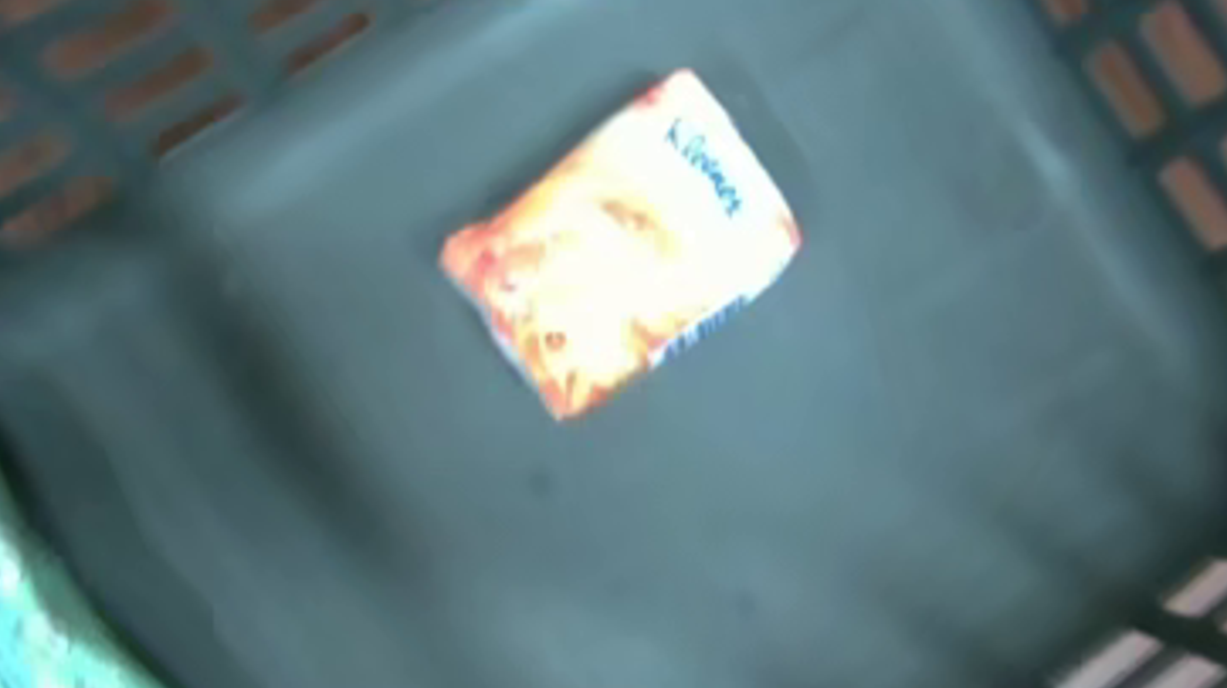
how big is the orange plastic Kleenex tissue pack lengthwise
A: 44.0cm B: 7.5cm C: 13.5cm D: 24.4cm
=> B
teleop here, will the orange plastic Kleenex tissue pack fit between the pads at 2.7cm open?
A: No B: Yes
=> A
